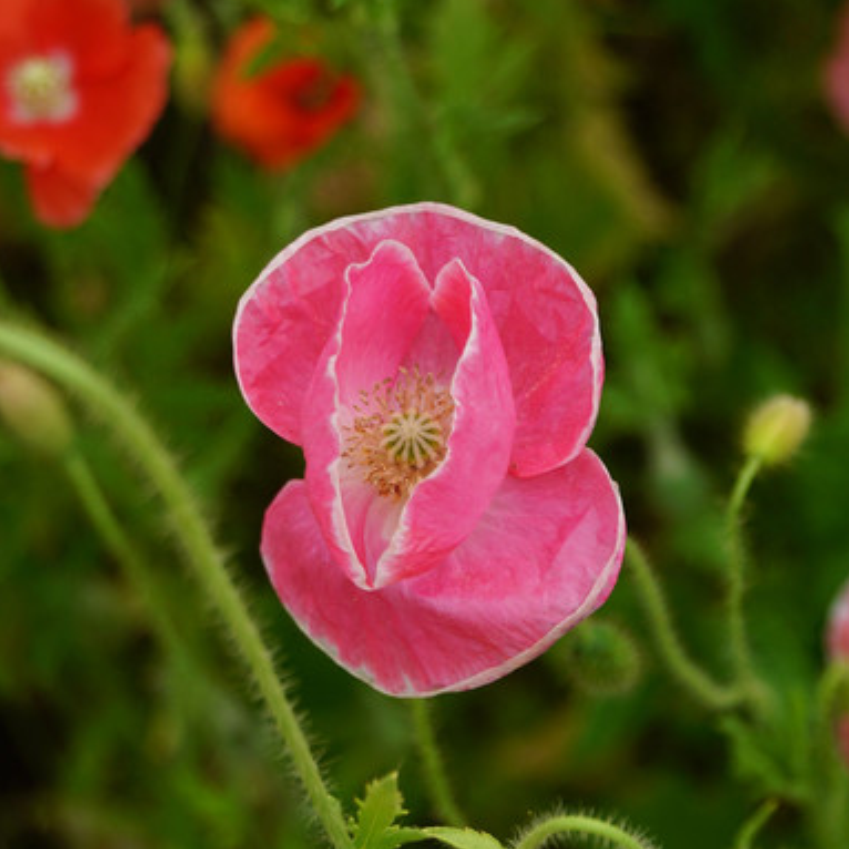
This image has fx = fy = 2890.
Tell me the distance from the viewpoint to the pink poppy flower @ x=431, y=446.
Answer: 45.3 centimetres
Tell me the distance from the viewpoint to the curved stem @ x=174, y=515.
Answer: 44.3 centimetres
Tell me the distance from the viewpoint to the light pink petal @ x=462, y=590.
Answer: 42.3 centimetres
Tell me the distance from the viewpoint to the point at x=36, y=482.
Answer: 69.8 centimetres
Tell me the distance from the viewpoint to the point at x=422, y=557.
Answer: 41.5 centimetres
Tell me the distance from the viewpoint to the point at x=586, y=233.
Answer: 73.4 centimetres
